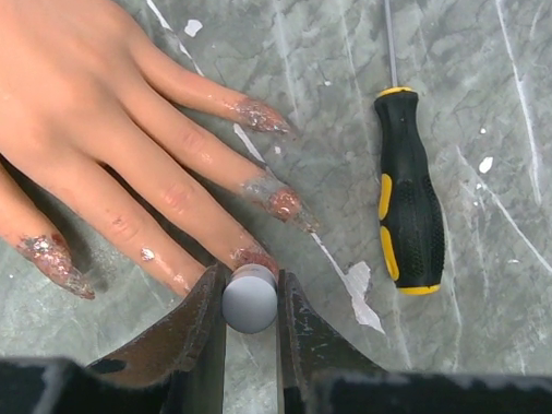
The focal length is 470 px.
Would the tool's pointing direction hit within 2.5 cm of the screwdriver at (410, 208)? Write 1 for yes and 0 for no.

0

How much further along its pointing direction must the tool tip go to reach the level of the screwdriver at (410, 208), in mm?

~42 mm

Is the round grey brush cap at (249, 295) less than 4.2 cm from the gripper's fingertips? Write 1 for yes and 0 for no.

1

